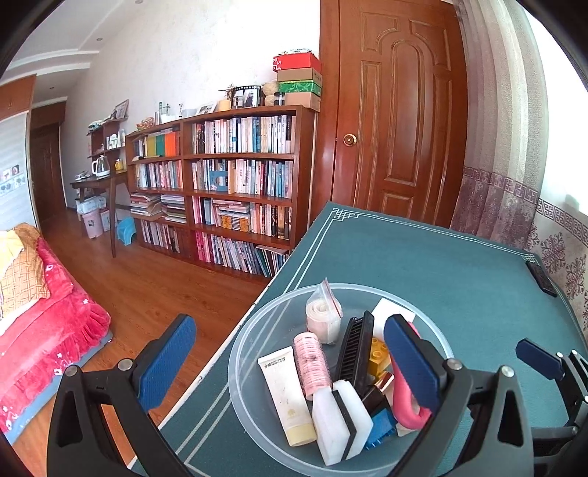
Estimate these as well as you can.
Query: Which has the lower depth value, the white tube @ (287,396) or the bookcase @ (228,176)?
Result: The white tube
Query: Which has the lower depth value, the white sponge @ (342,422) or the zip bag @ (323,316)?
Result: The white sponge
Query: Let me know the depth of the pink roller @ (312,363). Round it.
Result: ~19 cm
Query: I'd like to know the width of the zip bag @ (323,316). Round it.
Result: ~4 cm
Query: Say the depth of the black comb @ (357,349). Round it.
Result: ~19 cm
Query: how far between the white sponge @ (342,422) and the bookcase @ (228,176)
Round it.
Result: ~136 cm
